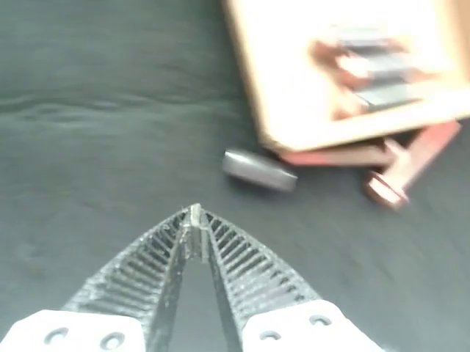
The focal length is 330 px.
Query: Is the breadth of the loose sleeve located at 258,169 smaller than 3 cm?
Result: yes
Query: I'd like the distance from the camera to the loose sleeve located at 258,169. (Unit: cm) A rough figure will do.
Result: 19
